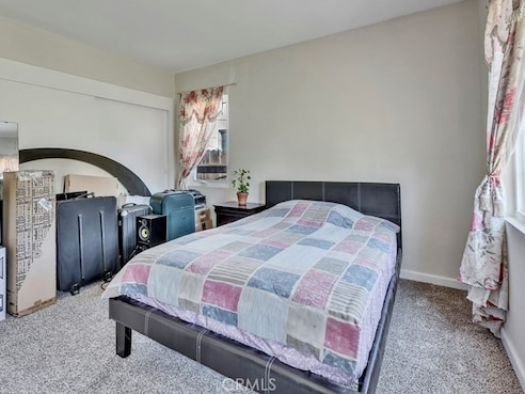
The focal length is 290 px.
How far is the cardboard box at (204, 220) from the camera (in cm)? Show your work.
Opposite edges: (205, 206), (204, 229)
Physical span ≈ 33.6 cm
Span in the image = √((205 − 204)² + (229 − 206)²) = 23 px
Depth = focal length × physical span / span in the image = 290 × 33.6 / 23 = 423.7 cm
